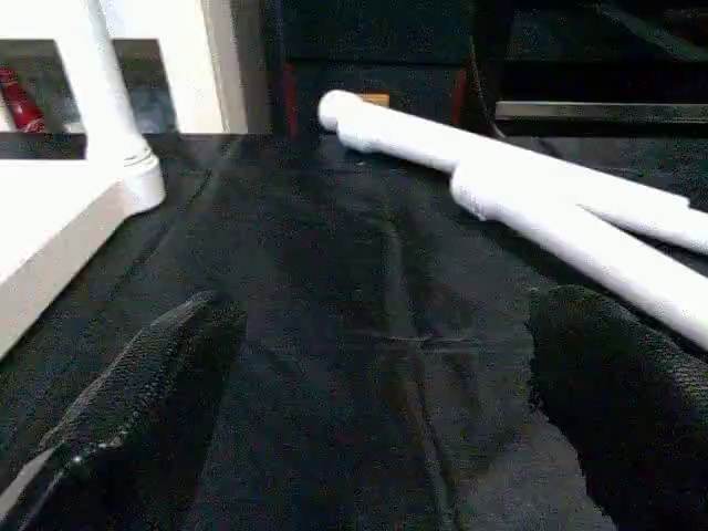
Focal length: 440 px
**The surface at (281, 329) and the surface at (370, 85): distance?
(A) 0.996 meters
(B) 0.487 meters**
(B)

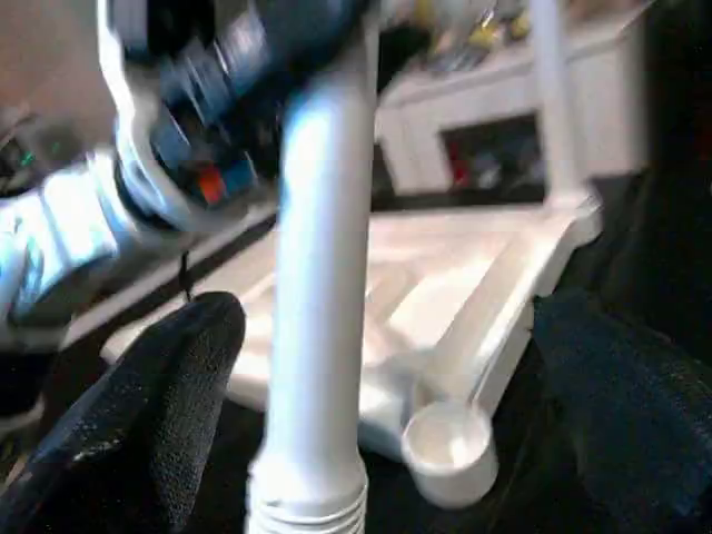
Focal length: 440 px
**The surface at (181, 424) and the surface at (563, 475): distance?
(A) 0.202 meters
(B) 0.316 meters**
(B)

